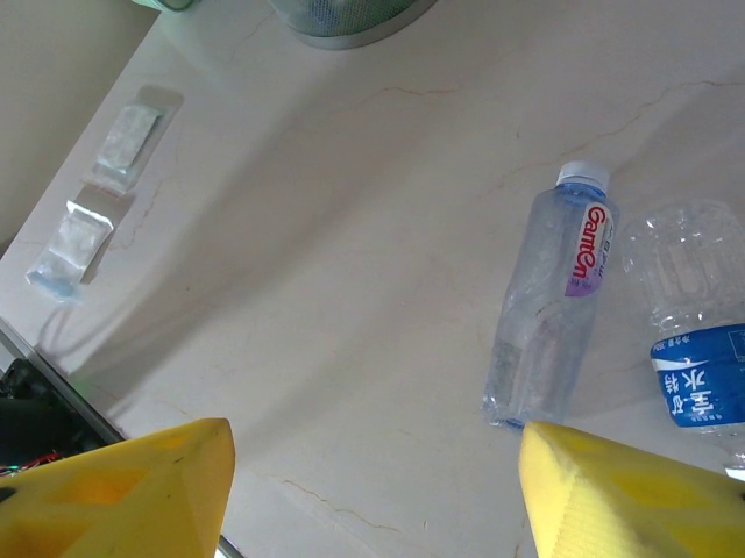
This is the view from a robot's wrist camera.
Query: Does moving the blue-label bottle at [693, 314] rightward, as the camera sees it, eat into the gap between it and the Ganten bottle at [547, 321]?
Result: No
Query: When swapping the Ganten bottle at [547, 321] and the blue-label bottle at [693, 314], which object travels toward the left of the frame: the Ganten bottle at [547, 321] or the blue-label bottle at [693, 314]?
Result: The blue-label bottle
